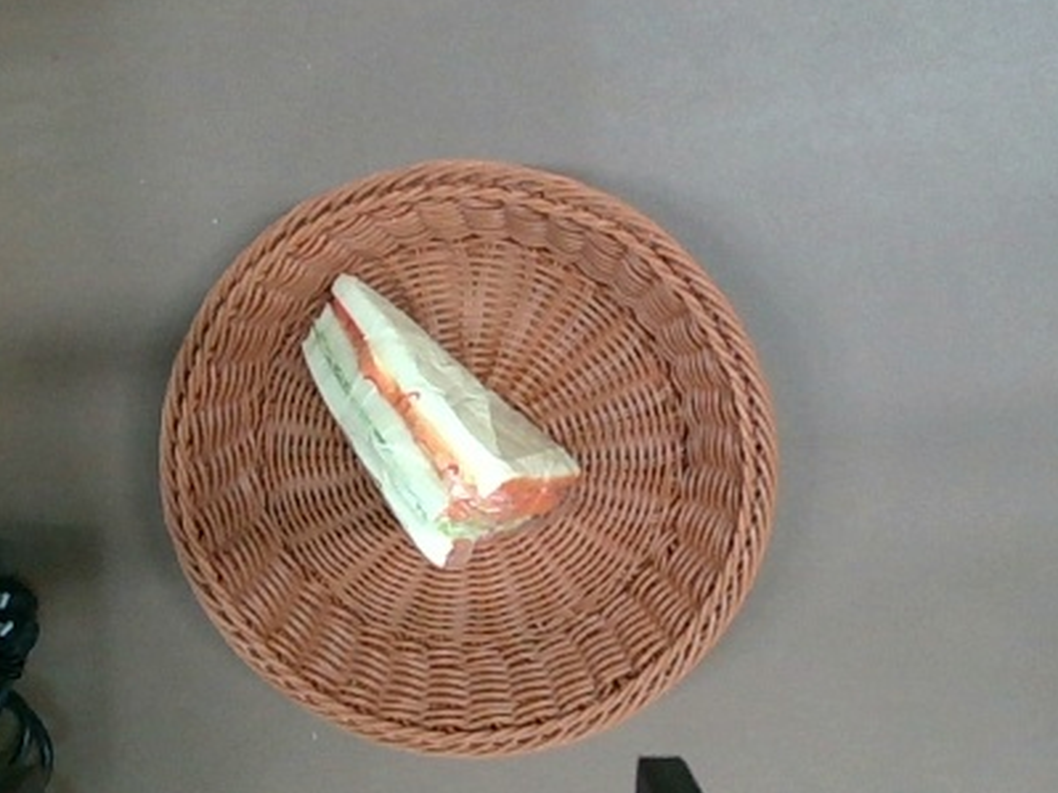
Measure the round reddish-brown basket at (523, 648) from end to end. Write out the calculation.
Actual size ≈ 29.0 cm
Edges: (163, 458), (775, 458)
Size in pixels = 775 − 163 = 612 px
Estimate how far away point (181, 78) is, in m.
0.513
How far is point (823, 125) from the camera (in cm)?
50.5
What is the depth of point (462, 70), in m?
0.507
